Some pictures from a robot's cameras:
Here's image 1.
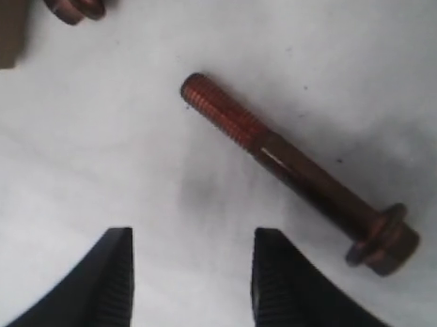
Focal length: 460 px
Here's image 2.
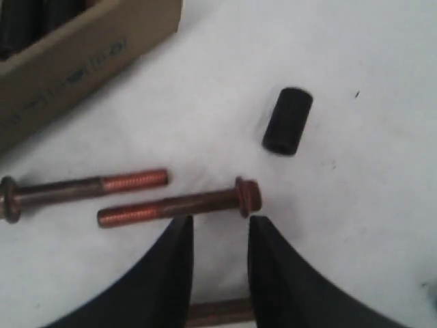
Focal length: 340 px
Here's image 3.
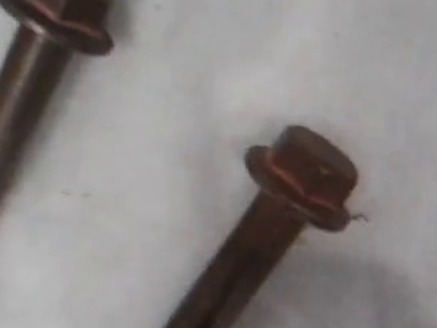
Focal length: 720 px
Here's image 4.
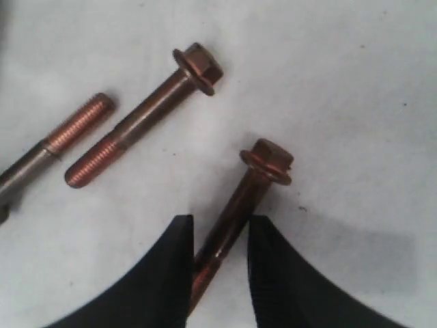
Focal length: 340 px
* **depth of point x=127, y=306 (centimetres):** 7
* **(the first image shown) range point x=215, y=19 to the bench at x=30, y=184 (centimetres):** 9
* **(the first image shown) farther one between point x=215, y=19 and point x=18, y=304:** point x=18, y=304
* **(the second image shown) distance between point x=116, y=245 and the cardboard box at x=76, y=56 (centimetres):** 9
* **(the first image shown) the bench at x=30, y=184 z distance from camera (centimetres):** 17
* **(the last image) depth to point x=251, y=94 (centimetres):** 13
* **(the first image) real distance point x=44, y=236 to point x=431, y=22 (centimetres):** 15
